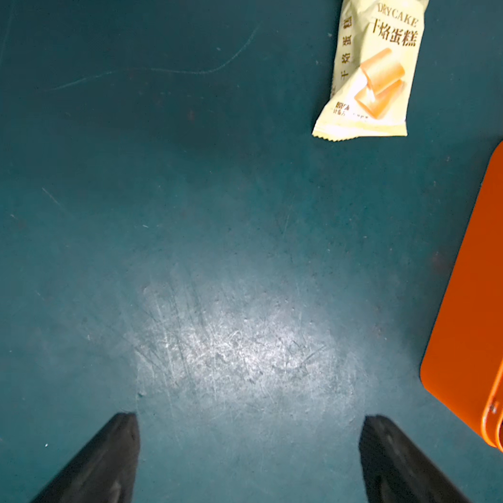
Do the fingers need to come up or go down in the wrist cam's view to aim at the pale yellow packet at (382, 21)?
=> up
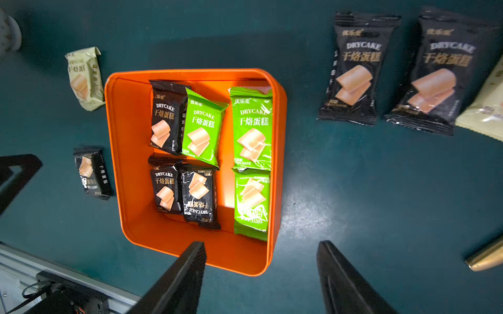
Do the fingers need to come up or go down in the wrist cam's view to aim at the green cookie packet at (205, 112)?
=> up
